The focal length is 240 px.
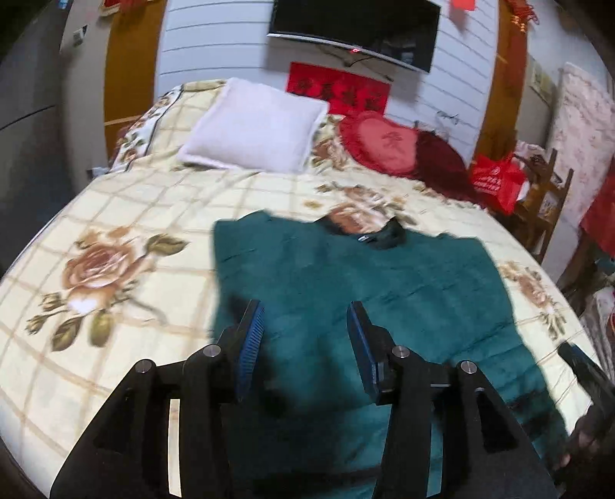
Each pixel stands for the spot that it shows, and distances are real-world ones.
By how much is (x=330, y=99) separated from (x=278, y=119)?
42.5 centimetres

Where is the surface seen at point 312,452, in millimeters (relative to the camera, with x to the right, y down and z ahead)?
(6, 151, 131)

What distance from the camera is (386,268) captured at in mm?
271

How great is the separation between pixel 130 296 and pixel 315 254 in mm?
245

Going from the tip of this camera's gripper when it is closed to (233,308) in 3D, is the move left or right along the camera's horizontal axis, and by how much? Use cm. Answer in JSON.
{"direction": "left", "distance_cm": 6.7}

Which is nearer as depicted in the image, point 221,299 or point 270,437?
point 270,437

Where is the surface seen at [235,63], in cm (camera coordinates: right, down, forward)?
(-30.2, -81.8, 75.8)

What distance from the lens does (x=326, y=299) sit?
0.746 ft

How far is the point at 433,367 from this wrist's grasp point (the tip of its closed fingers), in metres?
0.078

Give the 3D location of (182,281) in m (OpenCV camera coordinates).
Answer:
(-0.159, 0.040, 0.280)

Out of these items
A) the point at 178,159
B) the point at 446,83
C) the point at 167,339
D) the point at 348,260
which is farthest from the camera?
the point at 446,83

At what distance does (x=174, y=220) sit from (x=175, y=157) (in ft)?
1.225

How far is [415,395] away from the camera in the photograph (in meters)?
0.053

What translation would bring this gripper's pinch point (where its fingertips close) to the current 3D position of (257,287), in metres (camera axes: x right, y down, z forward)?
(-0.047, 0.001, 0.101)

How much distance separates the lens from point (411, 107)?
0.942 metres

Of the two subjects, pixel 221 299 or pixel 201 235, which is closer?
pixel 221 299

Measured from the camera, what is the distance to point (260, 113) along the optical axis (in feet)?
2.114

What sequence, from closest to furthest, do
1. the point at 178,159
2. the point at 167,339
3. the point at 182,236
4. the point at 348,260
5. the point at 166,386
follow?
the point at 166,386
the point at 167,339
the point at 348,260
the point at 182,236
the point at 178,159

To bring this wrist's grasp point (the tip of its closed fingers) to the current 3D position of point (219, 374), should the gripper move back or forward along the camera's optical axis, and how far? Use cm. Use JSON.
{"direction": "back", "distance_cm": 6.4}

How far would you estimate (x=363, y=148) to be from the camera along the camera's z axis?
940mm

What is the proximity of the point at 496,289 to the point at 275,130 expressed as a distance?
2.248 feet

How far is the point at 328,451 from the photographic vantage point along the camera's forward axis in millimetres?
132

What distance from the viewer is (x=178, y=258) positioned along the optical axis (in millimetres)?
311

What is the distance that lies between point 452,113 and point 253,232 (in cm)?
130.7

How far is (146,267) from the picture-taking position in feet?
0.931

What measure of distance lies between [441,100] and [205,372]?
1399 mm
